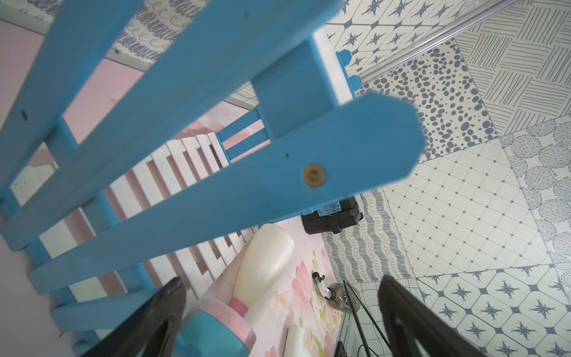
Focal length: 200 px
tip-to-pink collar near <216, 327> offset	left 72 mm, then down 153 mm, then forward 63 mm
